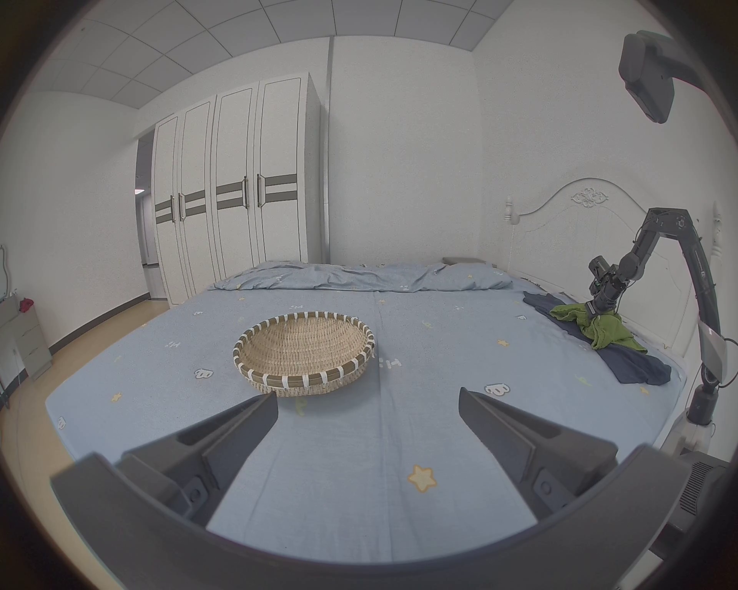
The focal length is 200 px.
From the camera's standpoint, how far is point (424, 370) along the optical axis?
0.395 metres

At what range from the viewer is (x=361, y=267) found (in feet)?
4.293

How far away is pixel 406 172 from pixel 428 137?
1.440ft

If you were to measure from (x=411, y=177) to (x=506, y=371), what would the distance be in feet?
6.034

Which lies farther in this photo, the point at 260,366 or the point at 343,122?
the point at 343,122

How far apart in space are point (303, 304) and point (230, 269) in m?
1.105

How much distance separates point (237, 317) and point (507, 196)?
1921 millimetres

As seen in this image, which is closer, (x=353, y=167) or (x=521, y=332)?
(x=521, y=332)

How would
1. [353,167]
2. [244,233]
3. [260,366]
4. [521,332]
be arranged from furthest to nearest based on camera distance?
[353,167], [244,233], [521,332], [260,366]

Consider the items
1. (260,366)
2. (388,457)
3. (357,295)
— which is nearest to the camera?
(388,457)

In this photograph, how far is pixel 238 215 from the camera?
1.256 meters

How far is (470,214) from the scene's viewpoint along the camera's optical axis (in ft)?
5.931

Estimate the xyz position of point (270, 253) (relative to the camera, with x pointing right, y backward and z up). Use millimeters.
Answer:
(-734, -1376, 315)

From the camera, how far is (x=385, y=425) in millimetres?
273

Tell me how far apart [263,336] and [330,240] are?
157.7cm

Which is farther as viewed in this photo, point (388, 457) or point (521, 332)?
point (521, 332)

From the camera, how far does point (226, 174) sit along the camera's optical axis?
3.760ft

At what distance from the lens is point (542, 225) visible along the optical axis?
960 mm

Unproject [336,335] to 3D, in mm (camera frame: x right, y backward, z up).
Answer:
(-81, -485, -98)

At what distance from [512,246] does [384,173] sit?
1.274 metres

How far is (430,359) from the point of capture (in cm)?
43.0

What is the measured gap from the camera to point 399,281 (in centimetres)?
92.1

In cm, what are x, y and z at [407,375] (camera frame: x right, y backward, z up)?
(7.7, -38.3, -16.0)
